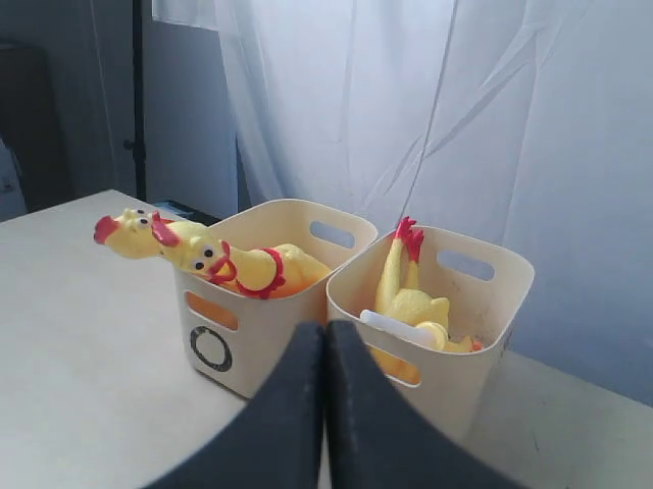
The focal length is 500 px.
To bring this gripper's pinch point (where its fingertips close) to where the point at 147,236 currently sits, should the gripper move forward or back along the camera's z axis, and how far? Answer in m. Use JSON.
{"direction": "forward", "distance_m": 0.374}

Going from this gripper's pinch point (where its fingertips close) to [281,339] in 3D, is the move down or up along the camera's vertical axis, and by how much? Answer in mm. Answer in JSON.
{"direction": "down", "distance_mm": 90}

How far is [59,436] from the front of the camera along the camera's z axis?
0.513 m

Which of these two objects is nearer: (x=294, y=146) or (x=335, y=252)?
(x=335, y=252)

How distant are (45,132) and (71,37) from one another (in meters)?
0.347

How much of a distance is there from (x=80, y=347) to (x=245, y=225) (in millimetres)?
256

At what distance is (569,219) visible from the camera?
0.700m

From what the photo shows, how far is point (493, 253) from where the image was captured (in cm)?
63.8

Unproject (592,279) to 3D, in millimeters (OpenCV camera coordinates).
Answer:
(374, 78, 710)

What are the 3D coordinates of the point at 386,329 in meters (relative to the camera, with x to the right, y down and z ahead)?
(0.056, 0.096, 0.456)

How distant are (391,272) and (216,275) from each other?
22.2 cm

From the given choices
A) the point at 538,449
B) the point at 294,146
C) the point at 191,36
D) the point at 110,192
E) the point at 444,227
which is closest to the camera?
the point at 538,449

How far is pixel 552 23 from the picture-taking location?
24.96 inches

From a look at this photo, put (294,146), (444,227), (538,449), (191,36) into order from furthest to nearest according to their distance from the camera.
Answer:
(191,36) > (294,146) > (444,227) > (538,449)

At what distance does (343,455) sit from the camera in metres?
0.070

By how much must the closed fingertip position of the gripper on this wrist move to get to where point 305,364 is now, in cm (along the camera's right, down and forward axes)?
(-0.3, -0.6, -2.7)

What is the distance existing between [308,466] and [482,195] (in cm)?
74.4

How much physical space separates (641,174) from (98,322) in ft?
2.388

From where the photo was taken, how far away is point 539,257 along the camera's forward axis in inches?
29.32

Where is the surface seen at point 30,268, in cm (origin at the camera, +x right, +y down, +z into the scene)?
(-46.4, 7.0, 80.0)

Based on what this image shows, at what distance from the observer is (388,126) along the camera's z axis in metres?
0.821

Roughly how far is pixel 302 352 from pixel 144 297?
0.700 metres

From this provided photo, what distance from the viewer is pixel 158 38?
1.275 metres

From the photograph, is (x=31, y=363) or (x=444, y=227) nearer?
(x=31, y=363)

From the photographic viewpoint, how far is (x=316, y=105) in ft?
2.961

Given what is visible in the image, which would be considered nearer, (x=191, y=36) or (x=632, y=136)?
(x=632, y=136)

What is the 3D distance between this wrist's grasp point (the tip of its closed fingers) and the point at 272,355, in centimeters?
43.2
